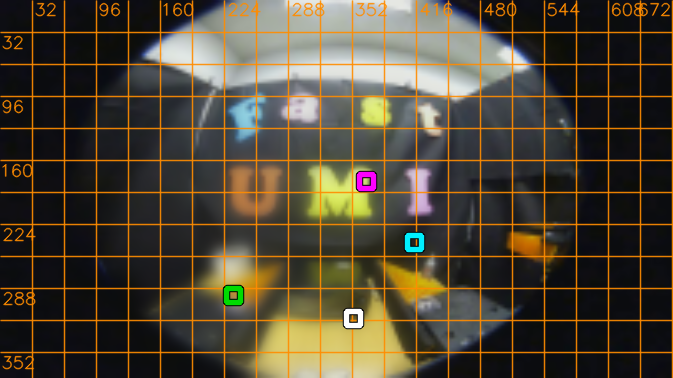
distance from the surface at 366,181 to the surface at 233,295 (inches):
31.5
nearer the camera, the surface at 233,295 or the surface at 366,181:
surface at 233,295
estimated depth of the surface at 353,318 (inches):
14.4
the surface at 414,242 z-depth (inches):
32.4
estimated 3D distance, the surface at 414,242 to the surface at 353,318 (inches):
24.2
